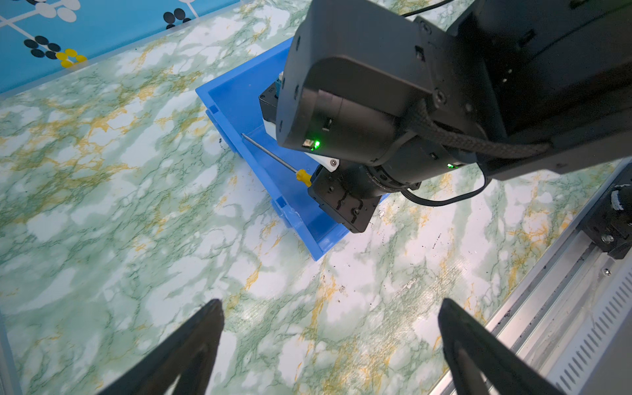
[request] If I want the fingers aimed exactly at the blue bin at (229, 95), how do I shift them without going forward (meters)? Digits only. Positive means left and up.
[reply] [+0.127, +0.055]
[request] How far does the TCP still need to travel forward to reach the level of the blue bin (meters)? Digits only.
[reply] 0.250
